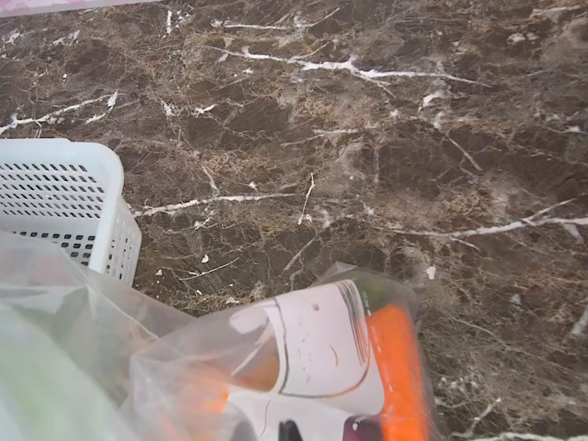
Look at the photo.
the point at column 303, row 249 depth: 34 cm
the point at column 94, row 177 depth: 30 cm
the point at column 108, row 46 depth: 48 cm
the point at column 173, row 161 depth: 39 cm
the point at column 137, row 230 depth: 35 cm
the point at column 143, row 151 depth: 41 cm
